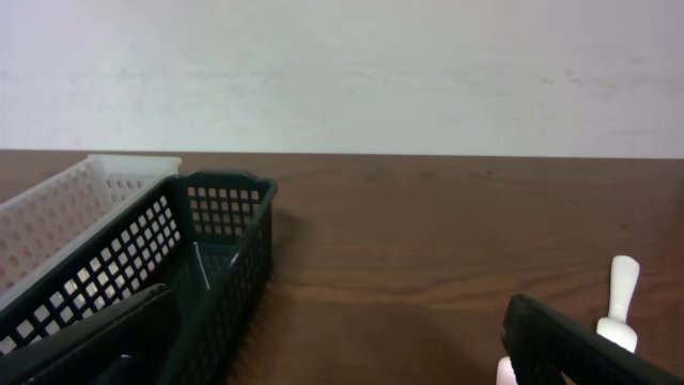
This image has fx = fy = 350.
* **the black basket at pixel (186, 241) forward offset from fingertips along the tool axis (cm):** 25.8
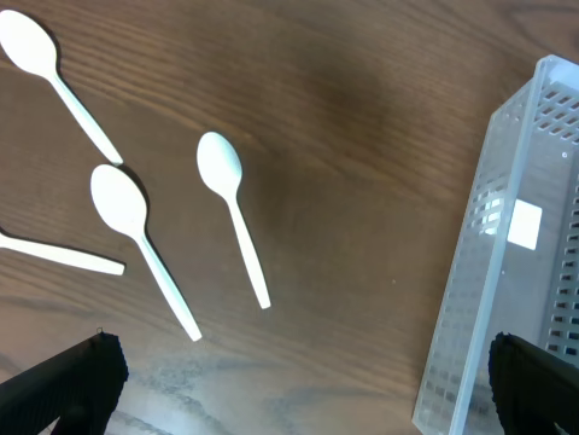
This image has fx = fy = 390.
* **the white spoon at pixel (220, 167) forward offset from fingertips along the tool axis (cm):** 27.1
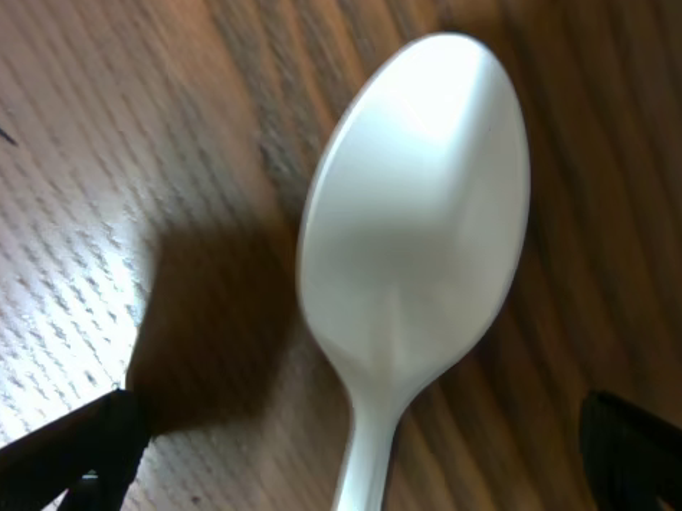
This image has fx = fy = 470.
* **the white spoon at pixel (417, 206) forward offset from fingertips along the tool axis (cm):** 1.2
